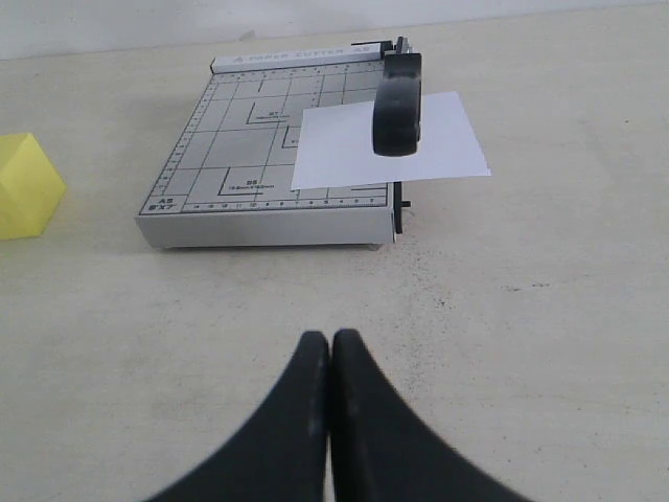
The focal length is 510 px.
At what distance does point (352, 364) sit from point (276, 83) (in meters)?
0.41

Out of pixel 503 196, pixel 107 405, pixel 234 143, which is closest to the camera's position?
pixel 107 405

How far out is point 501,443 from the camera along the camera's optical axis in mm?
250

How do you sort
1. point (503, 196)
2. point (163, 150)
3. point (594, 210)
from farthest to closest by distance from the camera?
point (163, 150)
point (503, 196)
point (594, 210)

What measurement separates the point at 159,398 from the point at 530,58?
454 mm

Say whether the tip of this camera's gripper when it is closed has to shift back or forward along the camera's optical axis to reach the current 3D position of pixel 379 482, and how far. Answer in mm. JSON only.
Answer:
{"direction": "back", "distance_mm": 58}

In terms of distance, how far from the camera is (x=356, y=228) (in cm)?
33.9

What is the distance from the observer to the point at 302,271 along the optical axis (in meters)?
0.35

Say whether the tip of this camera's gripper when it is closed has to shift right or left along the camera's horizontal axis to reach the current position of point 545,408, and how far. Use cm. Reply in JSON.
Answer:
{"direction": "right", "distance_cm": 10.7}

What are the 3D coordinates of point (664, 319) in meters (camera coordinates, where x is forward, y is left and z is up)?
(0.287, -0.183, -0.050)

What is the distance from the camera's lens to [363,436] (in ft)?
0.24

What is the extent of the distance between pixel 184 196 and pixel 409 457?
32.2 centimetres

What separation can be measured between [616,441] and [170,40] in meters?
0.63

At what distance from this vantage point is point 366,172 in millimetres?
354

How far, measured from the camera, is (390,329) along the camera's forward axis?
12.03 inches

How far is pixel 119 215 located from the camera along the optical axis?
421 mm

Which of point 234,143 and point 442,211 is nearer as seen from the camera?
point 442,211

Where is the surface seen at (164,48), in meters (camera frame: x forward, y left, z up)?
(0.659, 0.214, 0.229)

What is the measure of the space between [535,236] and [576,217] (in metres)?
0.03

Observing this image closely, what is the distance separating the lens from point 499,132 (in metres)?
0.43

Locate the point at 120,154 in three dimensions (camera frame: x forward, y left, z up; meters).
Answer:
(0.490, 0.201, 0.070)

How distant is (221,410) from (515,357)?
0.537ft

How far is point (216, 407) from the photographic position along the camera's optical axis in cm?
28.5

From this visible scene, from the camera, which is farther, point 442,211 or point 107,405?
point 442,211

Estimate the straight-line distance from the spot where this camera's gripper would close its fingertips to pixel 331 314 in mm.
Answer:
200

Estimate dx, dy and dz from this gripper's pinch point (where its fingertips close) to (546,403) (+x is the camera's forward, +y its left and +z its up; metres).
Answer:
(0.142, -0.108, -0.056)

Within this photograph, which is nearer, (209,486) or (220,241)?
(209,486)
